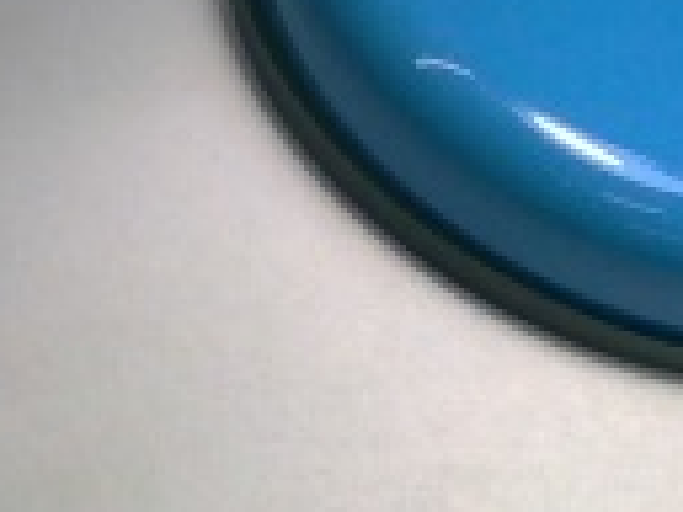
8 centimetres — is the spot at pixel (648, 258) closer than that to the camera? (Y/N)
N
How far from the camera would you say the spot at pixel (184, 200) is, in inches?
Roughly 6.5 inches
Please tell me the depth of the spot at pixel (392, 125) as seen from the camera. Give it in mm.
Roughly 165 millimetres
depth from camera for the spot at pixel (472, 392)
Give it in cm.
Roughly 16.2 centimetres
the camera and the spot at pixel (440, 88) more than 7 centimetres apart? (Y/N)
Y
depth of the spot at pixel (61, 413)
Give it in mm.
Roughly 142 millimetres
